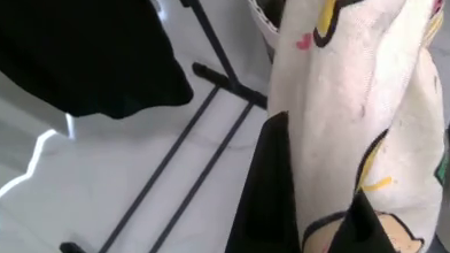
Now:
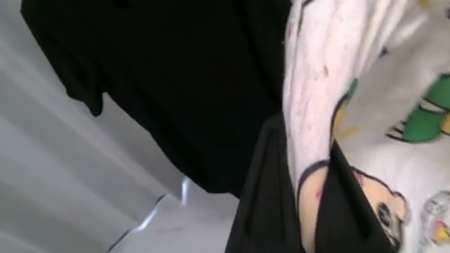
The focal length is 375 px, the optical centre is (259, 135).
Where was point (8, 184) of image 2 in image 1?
out of view
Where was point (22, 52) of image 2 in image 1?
out of view
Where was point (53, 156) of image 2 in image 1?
out of view
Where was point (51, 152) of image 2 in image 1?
out of view
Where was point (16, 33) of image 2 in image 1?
out of view
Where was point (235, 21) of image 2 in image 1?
out of view
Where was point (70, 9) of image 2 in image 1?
out of view
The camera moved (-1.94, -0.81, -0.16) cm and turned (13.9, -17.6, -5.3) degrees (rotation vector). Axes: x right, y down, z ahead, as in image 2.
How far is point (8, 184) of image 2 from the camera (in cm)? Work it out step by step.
In image 1: out of view, so can't triangulate
Estimated depth ≈ 113.8 cm
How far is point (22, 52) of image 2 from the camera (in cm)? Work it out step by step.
In image 1: out of view, so can't triangulate
Estimated depth ≈ 102.8 cm
